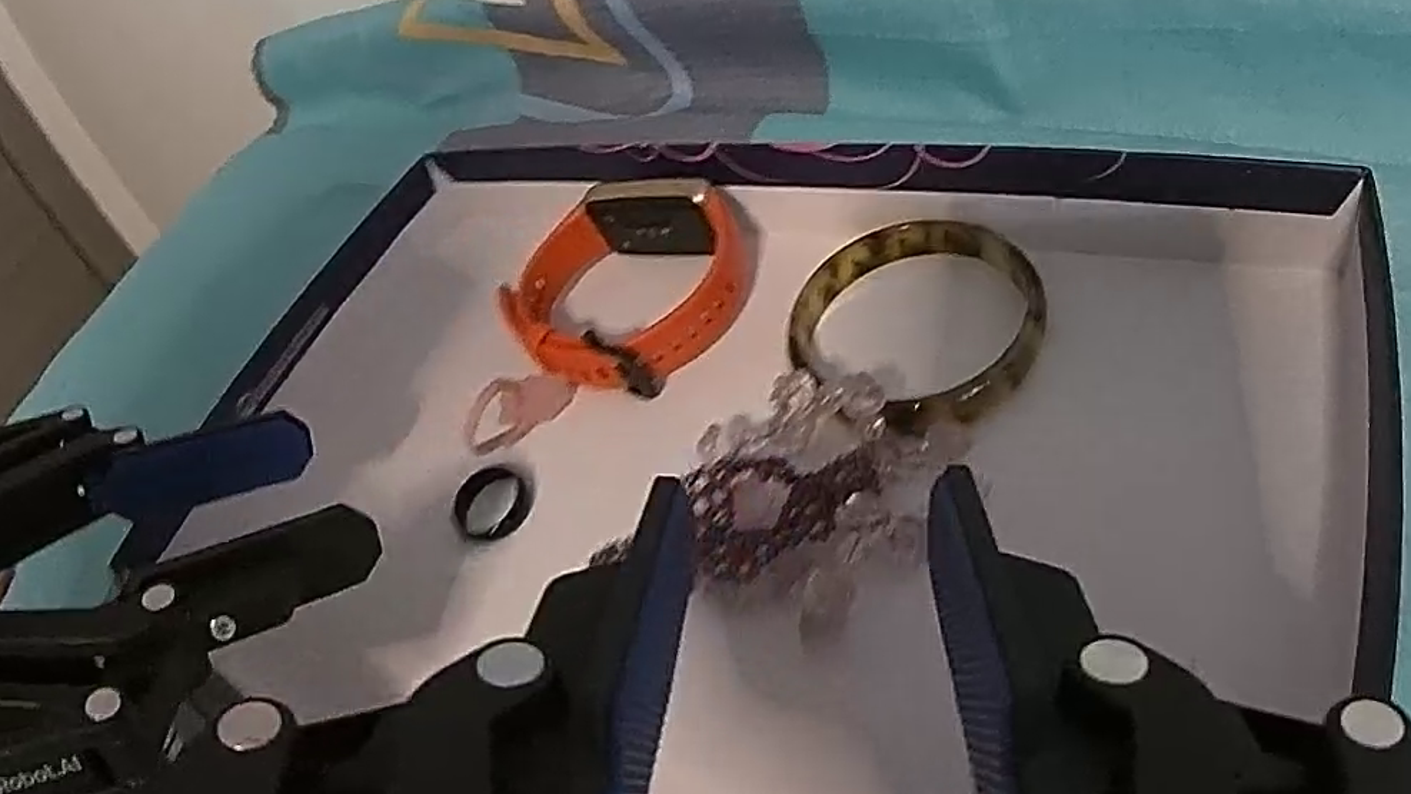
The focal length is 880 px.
Operator: What does the orange watch at 645,215 measure across?
Robot: 6.6 cm
